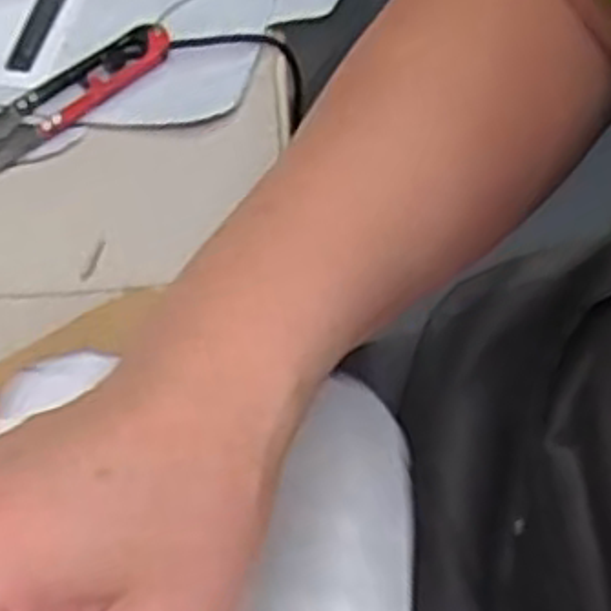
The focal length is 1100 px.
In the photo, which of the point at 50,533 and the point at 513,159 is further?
the point at 513,159

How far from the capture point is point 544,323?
50.2cm

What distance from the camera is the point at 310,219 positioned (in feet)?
0.986

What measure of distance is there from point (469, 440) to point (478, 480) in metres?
0.018

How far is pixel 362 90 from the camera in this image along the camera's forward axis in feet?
1.097

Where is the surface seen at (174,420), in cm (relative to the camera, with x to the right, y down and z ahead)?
(-3.1, 2.7, 25.9)

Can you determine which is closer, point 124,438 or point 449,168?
point 124,438

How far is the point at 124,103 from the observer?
17.13 inches

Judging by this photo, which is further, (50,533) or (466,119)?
(466,119)

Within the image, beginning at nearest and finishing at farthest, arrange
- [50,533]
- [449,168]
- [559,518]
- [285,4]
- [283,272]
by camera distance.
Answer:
[50,533] → [283,272] → [449,168] → [559,518] → [285,4]

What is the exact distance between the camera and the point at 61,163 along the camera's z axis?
420 mm

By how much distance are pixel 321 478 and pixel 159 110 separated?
0.586 feet

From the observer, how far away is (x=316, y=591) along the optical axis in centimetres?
30.5

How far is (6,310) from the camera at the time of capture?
37.4cm

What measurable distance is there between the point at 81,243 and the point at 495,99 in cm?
15.6

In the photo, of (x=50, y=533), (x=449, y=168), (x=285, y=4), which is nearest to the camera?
(x=50, y=533)

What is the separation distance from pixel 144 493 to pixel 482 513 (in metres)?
0.271

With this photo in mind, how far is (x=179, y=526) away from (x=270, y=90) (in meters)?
0.234

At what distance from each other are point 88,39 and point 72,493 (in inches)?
10.31

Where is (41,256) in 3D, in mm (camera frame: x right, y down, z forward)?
(-95, -18, 391)

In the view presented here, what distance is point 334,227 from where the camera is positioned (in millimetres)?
304

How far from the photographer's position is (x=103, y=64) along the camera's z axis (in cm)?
44.2

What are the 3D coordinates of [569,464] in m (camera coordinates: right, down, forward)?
(0.101, 0.061, 0.424)
